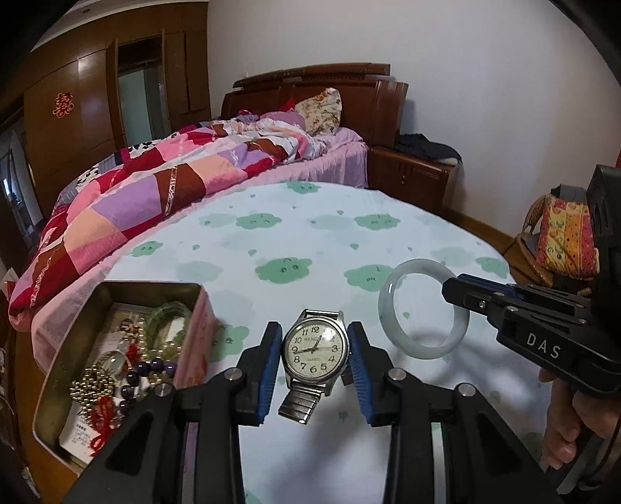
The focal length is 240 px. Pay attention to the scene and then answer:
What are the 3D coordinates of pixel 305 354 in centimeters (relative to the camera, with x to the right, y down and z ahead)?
(-0.3, 4.1, 10.8)

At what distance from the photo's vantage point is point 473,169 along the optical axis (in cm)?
125.4

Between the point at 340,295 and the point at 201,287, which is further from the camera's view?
the point at 340,295

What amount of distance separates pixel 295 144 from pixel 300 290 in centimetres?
104.3

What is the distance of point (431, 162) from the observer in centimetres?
117.4

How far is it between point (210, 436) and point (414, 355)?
0.128 m

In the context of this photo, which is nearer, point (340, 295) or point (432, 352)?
point (432, 352)

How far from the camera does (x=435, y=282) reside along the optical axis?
0.845 feet

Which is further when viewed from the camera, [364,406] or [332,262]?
[332,262]

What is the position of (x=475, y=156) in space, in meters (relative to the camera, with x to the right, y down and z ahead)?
(1.083, -0.740, 1.196)

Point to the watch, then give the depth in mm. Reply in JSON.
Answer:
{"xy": [315, 349], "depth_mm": 109}

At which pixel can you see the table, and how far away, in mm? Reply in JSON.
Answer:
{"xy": [311, 240], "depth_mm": 322}

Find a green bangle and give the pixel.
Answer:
(171, 314)

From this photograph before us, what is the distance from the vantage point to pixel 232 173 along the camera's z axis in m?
0.874

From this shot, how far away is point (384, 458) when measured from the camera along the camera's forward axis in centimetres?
12.4

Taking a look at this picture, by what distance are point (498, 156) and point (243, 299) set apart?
1.711 meters

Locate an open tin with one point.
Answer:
(51, 388)

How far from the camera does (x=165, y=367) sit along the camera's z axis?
0.518 ft

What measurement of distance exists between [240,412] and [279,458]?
110 mm

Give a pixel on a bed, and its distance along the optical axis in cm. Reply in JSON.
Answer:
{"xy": [163, 186], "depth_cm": 68.6}

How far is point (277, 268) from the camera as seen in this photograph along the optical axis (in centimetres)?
28.4

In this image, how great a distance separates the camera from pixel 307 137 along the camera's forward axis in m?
1.126
